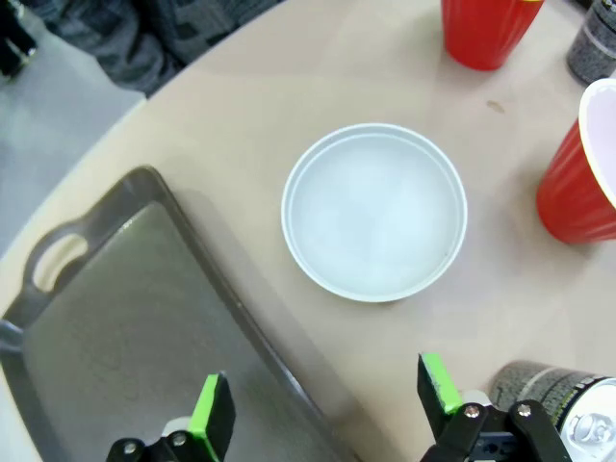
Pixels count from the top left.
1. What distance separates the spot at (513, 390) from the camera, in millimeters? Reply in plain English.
It's roughly 174 millimetres from the lens.
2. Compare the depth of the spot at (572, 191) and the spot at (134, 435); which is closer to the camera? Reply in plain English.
The spot at (572, 191) is closer.
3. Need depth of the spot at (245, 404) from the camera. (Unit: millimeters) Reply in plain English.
Somewhere near 225 millimetres.
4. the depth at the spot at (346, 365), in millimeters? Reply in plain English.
It's roughly 230 millimetres from the lens.
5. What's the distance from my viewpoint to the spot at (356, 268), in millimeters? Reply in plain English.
Estimated at 226 millimetres.
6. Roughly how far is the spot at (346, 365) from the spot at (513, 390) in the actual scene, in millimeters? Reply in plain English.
roughly 115 millimetres
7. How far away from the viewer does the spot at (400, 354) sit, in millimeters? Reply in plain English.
About 228 millimetres.
